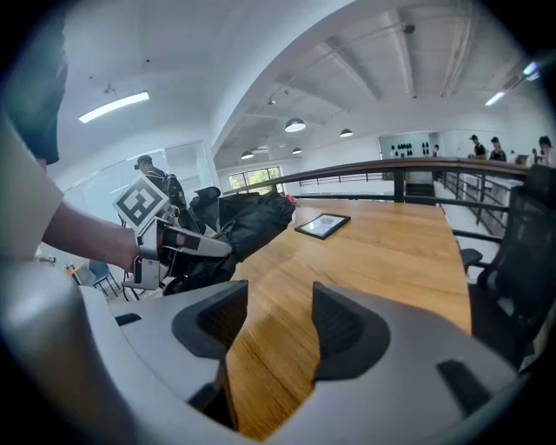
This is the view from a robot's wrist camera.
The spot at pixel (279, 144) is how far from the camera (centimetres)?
Looks like 620.5 centimetres.

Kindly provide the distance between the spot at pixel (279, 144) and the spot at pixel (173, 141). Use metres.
Approximately 5.115 metres.

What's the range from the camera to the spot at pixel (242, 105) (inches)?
Looks like 57.6 inches.

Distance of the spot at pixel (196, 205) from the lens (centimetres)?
The camera is 120.8 centimetres from the spot at pixel (196, 205).

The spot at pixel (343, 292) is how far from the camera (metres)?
I'd say 0.070 metres.

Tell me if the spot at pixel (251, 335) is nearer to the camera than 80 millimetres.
no

